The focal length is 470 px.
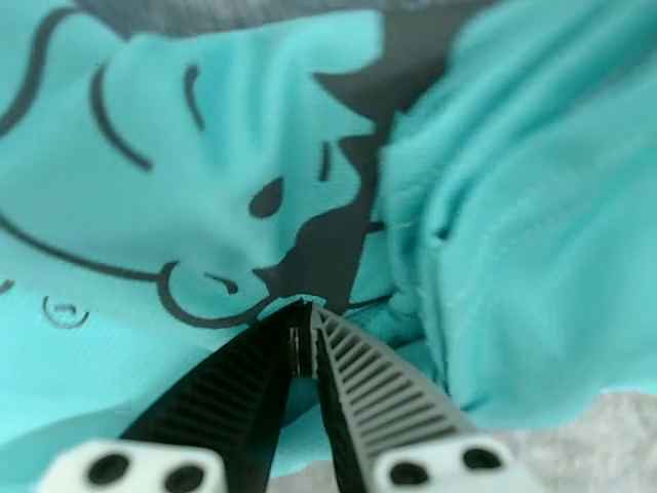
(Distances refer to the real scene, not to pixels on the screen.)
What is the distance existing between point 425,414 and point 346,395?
15 millimetres

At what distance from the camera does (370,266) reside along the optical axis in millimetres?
132

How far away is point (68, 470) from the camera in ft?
0.224

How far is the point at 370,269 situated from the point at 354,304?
0.012 meters

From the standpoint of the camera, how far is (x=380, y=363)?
3.90 inches

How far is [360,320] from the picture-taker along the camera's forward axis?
0.452 ft

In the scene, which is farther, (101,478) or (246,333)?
(246,333)

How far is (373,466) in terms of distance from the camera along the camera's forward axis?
7.4 centimetres

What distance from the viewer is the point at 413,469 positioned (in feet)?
0.238

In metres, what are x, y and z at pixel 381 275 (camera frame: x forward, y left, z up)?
(0.133, -0.017, -0.010)

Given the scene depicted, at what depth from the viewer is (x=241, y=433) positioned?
0.275ft

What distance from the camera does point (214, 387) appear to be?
94 mm

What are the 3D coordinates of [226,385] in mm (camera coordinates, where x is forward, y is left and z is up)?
(95, 19, -29)

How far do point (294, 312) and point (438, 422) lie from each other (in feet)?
0.165

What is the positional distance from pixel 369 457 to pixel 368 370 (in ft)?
0.074

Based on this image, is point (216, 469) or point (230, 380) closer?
point (216, 469)

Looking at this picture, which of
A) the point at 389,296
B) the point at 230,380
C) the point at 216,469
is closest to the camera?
the point at 216,469
